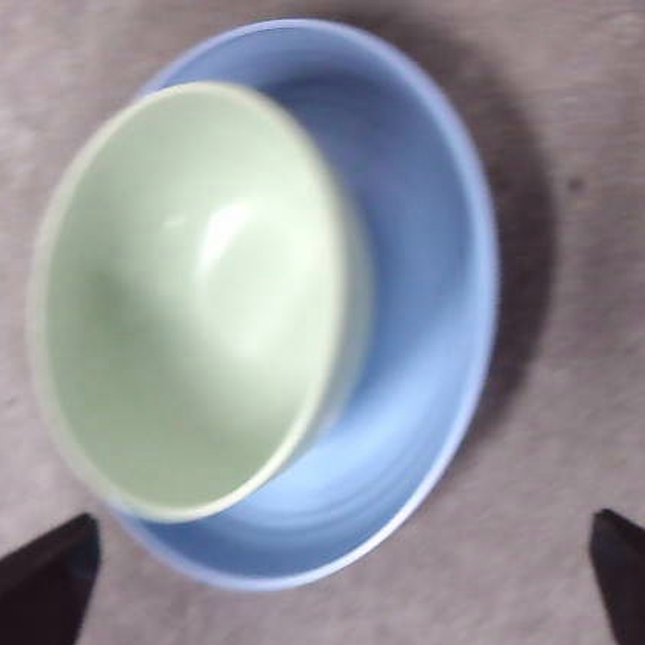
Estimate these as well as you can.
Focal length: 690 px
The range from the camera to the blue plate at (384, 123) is 241 mm.
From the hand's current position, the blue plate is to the right.
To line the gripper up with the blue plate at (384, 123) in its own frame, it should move 14 mm right and 64 mm up.
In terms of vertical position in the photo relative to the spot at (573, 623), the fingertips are further up.
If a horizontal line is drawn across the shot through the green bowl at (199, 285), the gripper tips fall below it.
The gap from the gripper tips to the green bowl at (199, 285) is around 185 mm.
